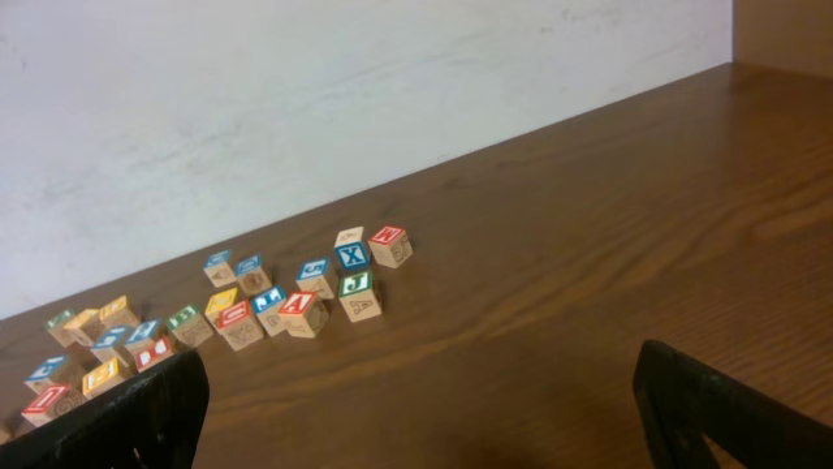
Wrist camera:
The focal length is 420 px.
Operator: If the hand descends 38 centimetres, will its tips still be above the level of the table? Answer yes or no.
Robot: no
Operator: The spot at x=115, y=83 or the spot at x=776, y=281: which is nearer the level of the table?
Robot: the spot at x=776, y=281
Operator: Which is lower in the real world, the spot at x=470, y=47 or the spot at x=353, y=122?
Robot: the spot at x=353, y=122
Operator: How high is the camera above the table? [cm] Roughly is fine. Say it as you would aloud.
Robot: twenty-four centimetres
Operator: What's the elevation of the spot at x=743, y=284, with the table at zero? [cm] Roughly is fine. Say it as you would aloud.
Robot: zero centimetres
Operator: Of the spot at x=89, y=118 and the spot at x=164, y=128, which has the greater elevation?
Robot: the spot at x=89, y=118
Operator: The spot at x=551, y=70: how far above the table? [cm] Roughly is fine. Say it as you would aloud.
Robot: eight centimetres
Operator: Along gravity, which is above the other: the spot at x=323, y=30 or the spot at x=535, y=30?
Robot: the spot at x=323, y=30
